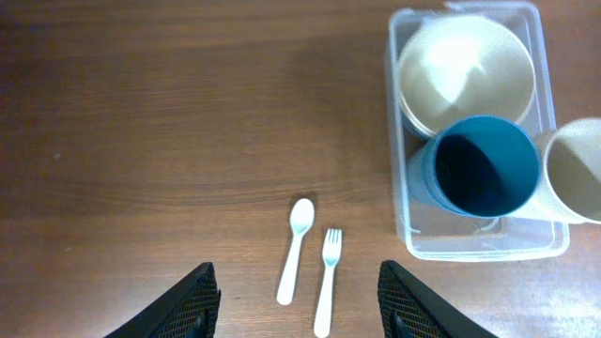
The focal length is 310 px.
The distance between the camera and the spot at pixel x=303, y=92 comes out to 0.493 m.
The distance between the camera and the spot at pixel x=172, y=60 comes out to 0.515 m.
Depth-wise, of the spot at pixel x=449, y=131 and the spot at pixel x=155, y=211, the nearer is the spot at pixel x=449, y=131.
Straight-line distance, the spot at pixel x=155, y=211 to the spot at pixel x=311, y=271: 0.266 m.
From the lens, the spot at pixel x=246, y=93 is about 0.500 m away.
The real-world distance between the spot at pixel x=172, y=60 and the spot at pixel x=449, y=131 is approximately 0.450 m.
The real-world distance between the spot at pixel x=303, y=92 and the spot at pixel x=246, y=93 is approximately 0.094 m.
